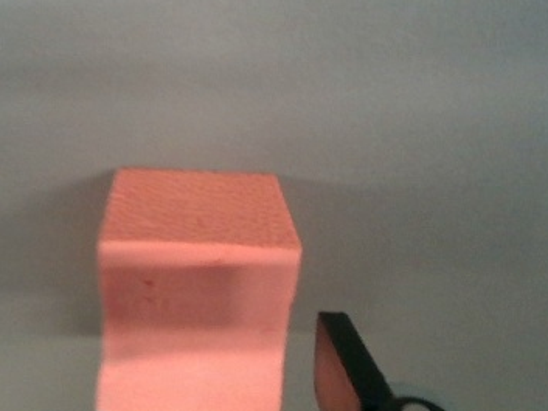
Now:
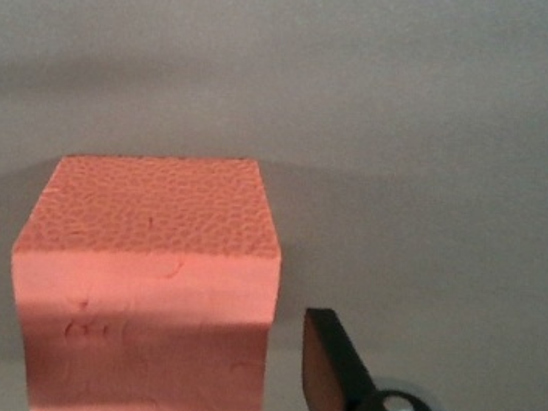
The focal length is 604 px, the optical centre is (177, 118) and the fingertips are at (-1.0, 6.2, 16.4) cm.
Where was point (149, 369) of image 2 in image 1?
[197, 334]
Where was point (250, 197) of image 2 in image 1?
[274, 204]
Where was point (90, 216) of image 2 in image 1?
[152, 216]
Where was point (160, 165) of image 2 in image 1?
[198, 177]
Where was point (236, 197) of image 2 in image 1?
[262, 204]
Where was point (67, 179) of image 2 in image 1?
[128, 187]
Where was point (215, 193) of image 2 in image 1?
[245, 200]
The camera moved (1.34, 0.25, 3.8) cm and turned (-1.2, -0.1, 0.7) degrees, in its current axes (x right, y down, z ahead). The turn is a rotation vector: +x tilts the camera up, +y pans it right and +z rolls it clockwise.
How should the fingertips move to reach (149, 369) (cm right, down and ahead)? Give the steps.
In image 1: (197, 334)
Lens distortion: small
Corrected for the turn = (197, 334) rotated by (1.2, 0.1, -0.7) degrees = (200, 320)
Disparity in x = 200 - 149 = 51 px
Pixels from centre = 200 - 177 = 23 px
Depth = (focal length * move right - pixels from centre * move ahead) / disparity = (604 * 1.34 - 23 * 3.8) / 51 = (809.36 - 87.4) / 51 = 721.96 / 51 = 14.2 cm
Right of the camera = (x - centre x) * depth / focal length = (149 - 177) * 14.2 / 604 = -0.7 cm
Down from the camera = (y - centre y) * depth / focal length = (369 - 118) * 14.2 / 604 = 5.9 cm
Offset = (right, down, depth) - fingertips = (-0.7, 5.9, 14.2) - (-1.0, 6.2, 16.4) = (0.3, -0.3, -2.2) cm
Between the fingers? yes
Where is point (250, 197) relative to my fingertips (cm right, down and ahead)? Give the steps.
In image 1: (274, 204)
Lens distortion: small
Corrected for the turn = (274, 204) rotated by (1.2, 0.1, -0.7) degrees = (276, 190)
Disparity in x = 276 - 250 = 26 px
Pixels from centre = 276 - 177 = 99 px
Depth = (focal length * move right - pixels from centre * move ahead) / disparity = (604 * 1.34 - 99 * 3.8) / 26 = (809.36 - 376.2) / 26 = 433.16 / 26 = 16.7 cm
Right of the camera = (x - centre x) * depth / focal length = (250 - 177) * 16.7 / 604 = 2.0 cm
Down from the camera = (y - centre y) * depth / focal length = (197 - 118) * 16.7 / 604 = 2.2 cm
Offset = (right, down, depth) - fingertips = (2.0, 2.2, 16.7) - (-1.0, 6.2, 16.4) = (3.0, -4.0, 0.3) cm
Between the fingers? no
